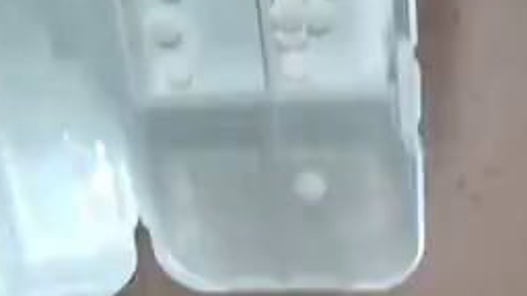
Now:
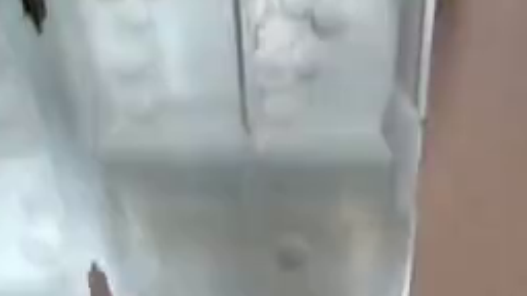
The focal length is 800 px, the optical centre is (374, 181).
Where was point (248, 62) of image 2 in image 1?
[265, 20]
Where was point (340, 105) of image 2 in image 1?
[348, 59]
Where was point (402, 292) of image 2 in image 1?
[417, 245]
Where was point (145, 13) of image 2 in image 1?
out of view
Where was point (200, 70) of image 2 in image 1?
[227, 33]
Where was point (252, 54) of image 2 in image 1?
[268, 12]
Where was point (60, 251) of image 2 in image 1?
[113, 216]
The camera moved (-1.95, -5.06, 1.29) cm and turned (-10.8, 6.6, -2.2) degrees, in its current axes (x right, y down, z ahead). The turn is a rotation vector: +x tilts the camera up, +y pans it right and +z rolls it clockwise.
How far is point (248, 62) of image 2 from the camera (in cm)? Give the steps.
Match in image 1: (265, 20)
Lens distortion: small
Without the rotation = (265, 20) rotated by (10.8, -6.6, 2.2) degrees = (169, -158)
Disparity in y = -158 - 62 = -220 px
Pixels from centre = -158 - 181 = -339 px
Depth = (focal length × move down - pixels from centre × move ahead) / disparity = (800 × (-5.06) - (-339) × 1.29) / (-220) = (-4048 - (-437.31)) / (-220) = -3610.69 / (-220) = 16.4 cm
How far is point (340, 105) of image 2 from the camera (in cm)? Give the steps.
Match in image 1: (348, 59)
Lens distortion: small
Without the rotation = (348, 59) rotated by (10.8, -6.6, 2.2) degrees = (259, -107)
Disparity in y = -107 - 105 = -212 px
Pixels from centre = -107 - 181 = -288 px
Depth = (focal length × move down - pixels from centre × move ahead) / disparity = (800 × (-5.06) - (-288) × 1.29) / (-212) = (-4048 - (-371.52)) / (-212) = -3676.48 / (-212) = 17.3 cm
